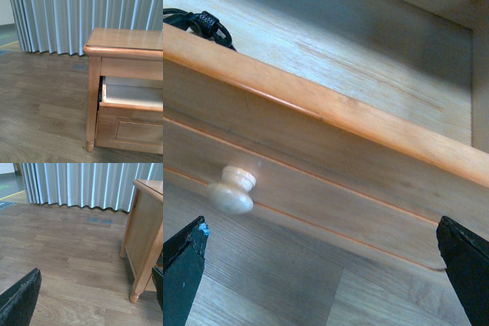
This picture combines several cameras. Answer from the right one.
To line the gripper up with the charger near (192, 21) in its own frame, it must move 56 mm up.
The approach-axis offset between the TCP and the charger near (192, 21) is 162 mm.
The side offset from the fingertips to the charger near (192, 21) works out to 87 mm left.
